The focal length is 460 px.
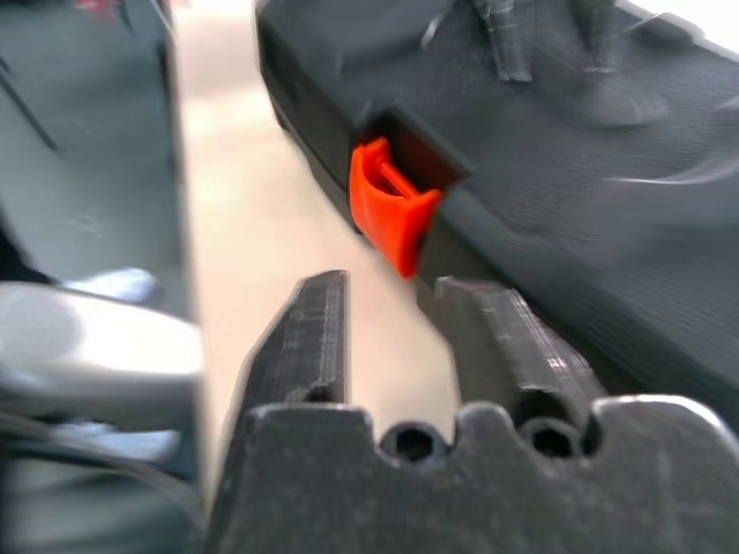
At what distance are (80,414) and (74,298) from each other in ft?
0.28

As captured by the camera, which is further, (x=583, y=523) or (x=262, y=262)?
(x=262, y=262)

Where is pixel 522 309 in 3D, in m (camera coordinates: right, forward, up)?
(0.028, 0.080, -0.006)

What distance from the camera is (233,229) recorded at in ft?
0.64

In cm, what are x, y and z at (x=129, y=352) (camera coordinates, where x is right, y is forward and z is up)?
(-17.6, 34.3, -5.9)

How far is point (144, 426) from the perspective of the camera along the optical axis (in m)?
0.38

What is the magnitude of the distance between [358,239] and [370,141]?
0.05 meters

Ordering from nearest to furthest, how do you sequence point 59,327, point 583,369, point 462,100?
point 583,369 → point 462,100 → point 59,327

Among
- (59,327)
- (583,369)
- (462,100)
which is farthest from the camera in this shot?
(59,327)

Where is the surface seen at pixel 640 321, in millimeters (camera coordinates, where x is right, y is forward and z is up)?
(56, 92, -9)

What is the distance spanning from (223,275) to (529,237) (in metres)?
0.12

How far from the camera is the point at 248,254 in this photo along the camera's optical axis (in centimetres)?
18.6

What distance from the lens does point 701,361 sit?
0.08 m

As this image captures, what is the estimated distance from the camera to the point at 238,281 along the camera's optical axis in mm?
179

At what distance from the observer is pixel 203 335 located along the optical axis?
0.544 ft

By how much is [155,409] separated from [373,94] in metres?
0.32

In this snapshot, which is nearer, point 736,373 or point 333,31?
point 736,373

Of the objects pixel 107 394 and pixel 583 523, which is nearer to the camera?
pixel 583 523

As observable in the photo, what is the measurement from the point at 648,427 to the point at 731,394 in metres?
0.05

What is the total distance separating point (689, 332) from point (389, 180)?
0.300 ft

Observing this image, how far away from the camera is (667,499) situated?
0.133 ft

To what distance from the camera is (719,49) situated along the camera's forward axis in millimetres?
179

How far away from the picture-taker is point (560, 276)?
0.10 meters
